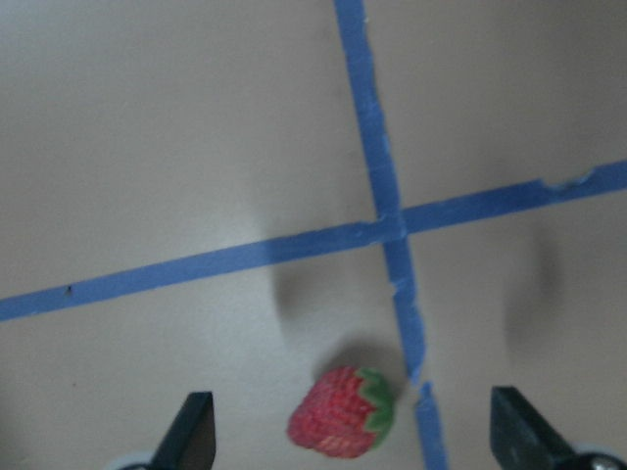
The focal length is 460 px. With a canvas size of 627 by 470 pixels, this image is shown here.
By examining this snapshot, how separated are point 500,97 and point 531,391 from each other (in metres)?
0.110

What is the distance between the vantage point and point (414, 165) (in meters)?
0.165

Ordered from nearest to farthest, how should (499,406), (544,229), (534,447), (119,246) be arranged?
1. (534,447)
2. (499,406)
3. (544,229)
4. (119,246)

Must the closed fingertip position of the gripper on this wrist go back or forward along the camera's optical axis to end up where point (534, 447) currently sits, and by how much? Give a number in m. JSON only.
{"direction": "back", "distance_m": 0.045}

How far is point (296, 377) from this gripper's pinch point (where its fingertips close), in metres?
0.033

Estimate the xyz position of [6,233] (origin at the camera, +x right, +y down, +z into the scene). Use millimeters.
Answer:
(-132, -1, 193)

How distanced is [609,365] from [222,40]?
0.187m

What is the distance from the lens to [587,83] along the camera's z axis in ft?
0.498

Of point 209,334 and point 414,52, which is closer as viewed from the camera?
point 414,52

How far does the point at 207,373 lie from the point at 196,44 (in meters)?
0.131

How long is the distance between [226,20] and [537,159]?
0.121 meters

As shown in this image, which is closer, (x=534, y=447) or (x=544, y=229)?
(x=534, y=447)

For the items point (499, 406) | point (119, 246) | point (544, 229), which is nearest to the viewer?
point (499, 406)

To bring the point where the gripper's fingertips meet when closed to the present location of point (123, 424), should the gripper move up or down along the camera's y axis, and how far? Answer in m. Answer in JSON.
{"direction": "down", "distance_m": 0.026}

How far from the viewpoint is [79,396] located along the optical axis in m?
0.203

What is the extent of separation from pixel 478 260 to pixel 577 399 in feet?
0.218

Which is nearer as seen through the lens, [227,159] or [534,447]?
[534,447]

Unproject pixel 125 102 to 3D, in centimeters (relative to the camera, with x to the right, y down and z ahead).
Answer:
(-7.3, -5.2, 17.5)

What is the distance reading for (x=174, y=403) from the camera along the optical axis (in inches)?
7.74

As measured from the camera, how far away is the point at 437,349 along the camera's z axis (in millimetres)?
176

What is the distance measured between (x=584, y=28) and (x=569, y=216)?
6.3cm

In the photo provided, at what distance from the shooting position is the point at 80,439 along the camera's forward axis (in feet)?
0.680

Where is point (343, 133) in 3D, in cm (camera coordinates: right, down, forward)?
(1.0, -3.8, 16.6)

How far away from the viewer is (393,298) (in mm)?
175

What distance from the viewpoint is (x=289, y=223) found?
17.5 cm

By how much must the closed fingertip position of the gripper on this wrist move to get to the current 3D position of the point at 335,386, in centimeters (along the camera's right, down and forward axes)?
(-0.5, -0.2, 0.9)

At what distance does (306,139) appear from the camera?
168mm
